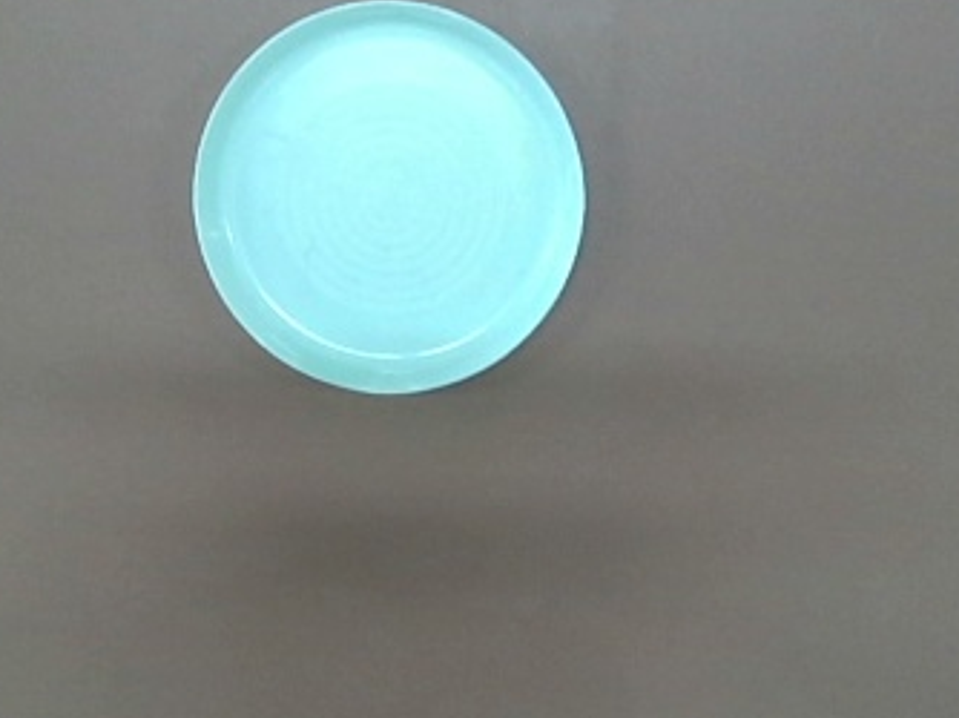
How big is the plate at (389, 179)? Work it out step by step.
Physical size ≈ 18.5 cm
Opposite edges: (250, 59), (526, 335)
Apparent size = √((526 − 250)² + (335 − 59)²) = 390 px
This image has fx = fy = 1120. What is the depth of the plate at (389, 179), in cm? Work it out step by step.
Distance = focal length × physical size ÷ apparent size = 1120 × 18.5 ÷ 390 = 53.1 cm
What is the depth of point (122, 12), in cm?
52.5
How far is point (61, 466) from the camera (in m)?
0.571
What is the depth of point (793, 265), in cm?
53.7
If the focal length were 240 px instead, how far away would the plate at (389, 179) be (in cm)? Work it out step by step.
Distance = focal length × physical size ÷ apparent size = 240 × 18.5 ÷ 390 = 11.4 cm
